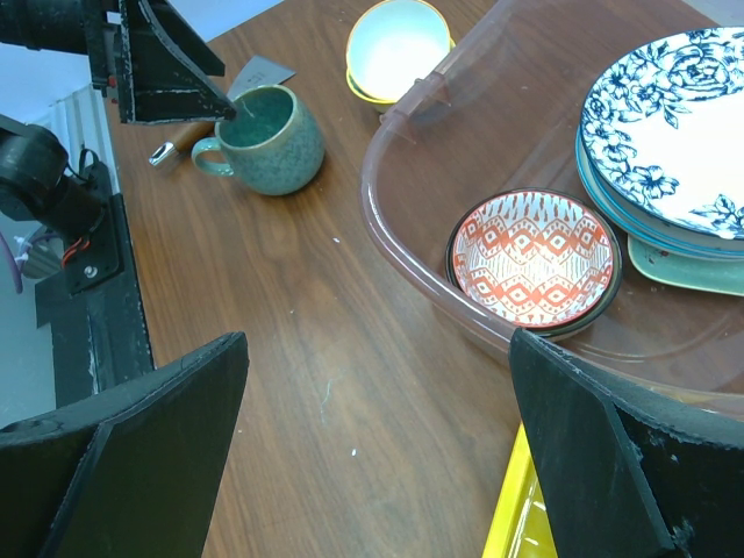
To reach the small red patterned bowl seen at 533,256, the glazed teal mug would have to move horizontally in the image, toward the right.
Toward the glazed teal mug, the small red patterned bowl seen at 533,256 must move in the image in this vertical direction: up.
